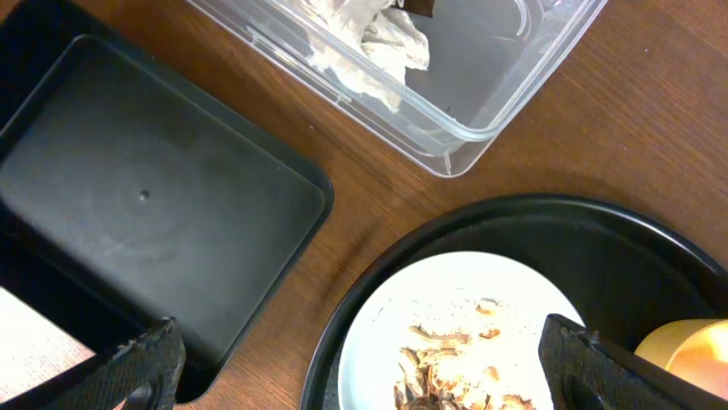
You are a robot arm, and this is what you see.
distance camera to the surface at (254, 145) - 298 millimeters
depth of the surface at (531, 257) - 291 millimeters
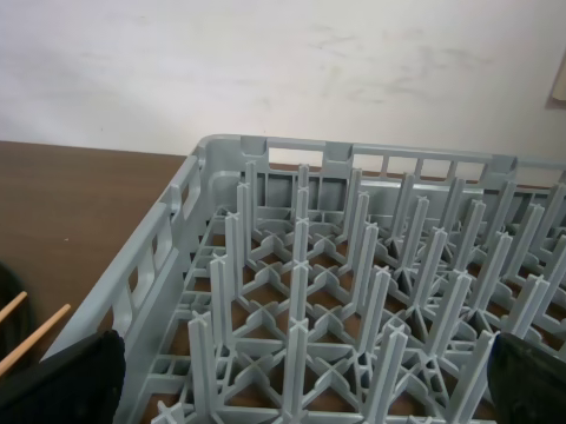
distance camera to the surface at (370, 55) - 544 millimeters
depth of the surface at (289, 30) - 535 millimeters
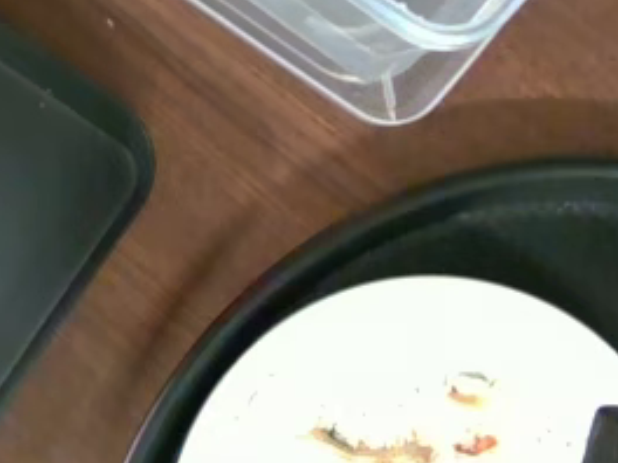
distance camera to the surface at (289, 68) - 297 millimeters
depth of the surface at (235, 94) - 296 millimeters
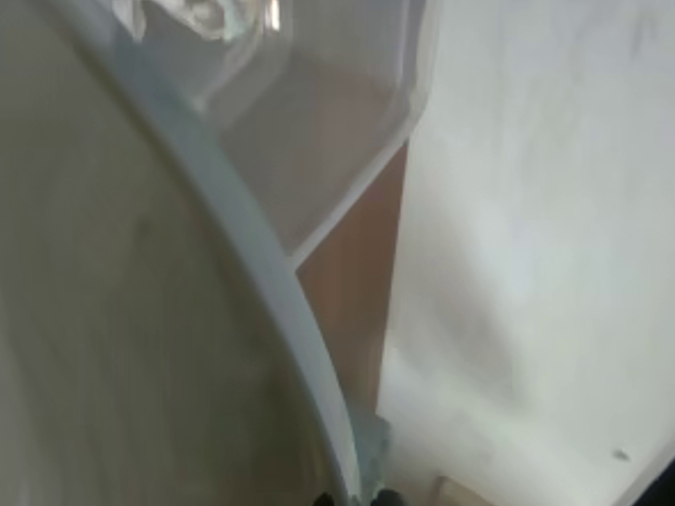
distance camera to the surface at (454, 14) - 594 millimeters
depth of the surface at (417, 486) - 1248 millimeters
